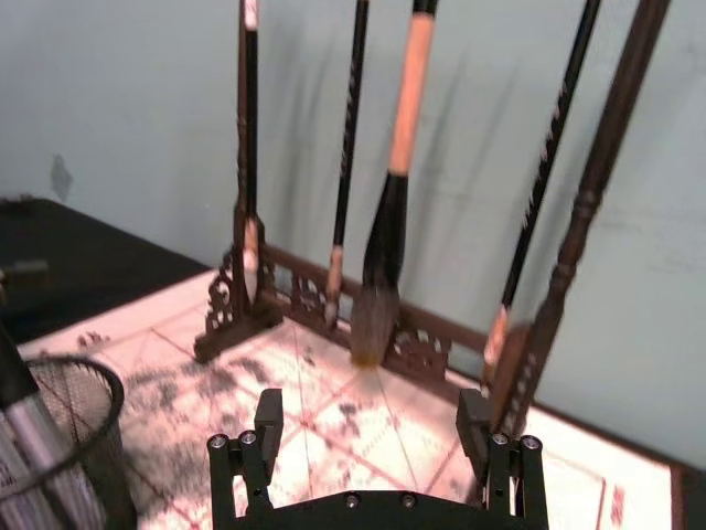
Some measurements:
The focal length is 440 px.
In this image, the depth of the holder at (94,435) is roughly 19.0 centimetres.
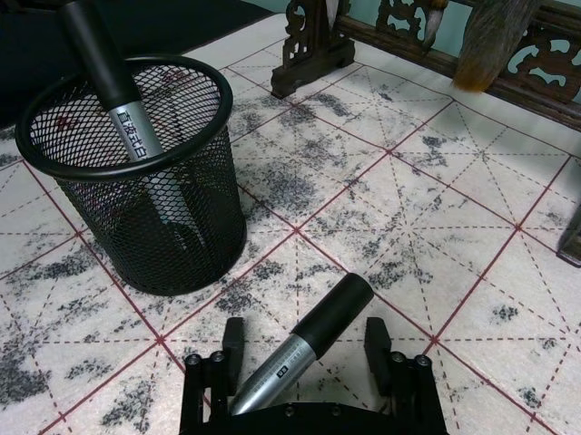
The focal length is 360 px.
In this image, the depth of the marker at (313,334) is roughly 17.1 centimetres.
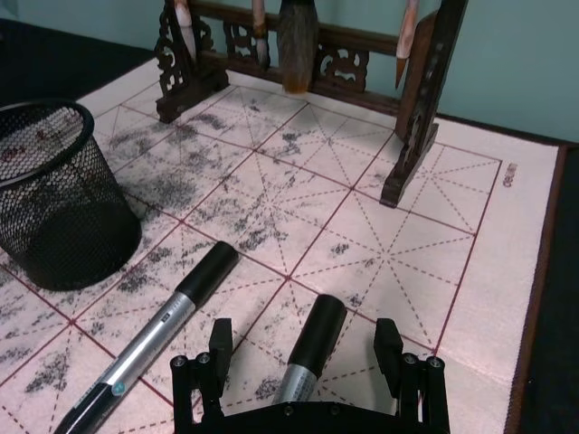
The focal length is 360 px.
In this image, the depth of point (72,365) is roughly 20.7 centimetres.
